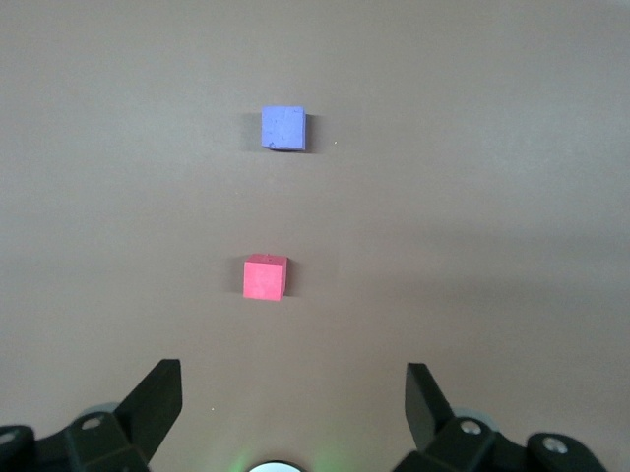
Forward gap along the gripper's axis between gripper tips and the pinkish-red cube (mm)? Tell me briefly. Approx. 435 mm.
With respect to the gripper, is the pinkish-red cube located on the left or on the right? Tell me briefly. Hmm, left.
